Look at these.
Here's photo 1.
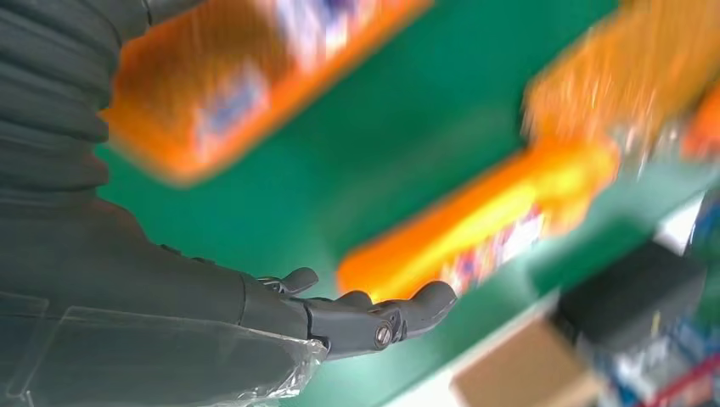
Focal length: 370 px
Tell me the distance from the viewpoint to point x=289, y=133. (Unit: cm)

26.8 cm

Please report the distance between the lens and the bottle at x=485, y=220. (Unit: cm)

30.9 cm

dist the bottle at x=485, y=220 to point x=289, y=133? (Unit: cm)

17.6 cm

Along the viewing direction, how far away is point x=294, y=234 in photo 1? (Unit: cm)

32.9 cm

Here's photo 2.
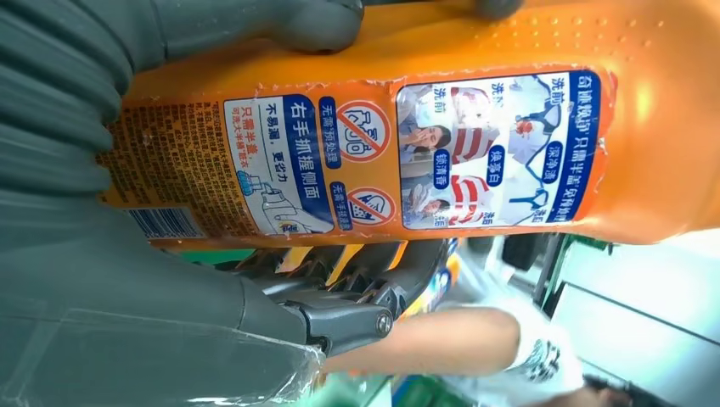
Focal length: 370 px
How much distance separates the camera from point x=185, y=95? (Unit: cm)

10.2 cm

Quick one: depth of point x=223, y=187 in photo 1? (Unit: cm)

27.7 cm

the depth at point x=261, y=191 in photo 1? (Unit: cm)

29.1 cm

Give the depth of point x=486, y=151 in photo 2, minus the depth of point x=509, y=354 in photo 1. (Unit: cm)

-59.5 cm

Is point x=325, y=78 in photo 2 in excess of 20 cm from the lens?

no

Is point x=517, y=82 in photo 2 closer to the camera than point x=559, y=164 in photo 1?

yes

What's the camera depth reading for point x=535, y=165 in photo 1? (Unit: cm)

31.1 cm

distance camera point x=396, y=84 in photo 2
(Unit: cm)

9.3 cm

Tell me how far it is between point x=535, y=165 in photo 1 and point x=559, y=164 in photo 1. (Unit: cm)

2.2 cm

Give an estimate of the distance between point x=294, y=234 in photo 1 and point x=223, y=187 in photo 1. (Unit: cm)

7.9 cm

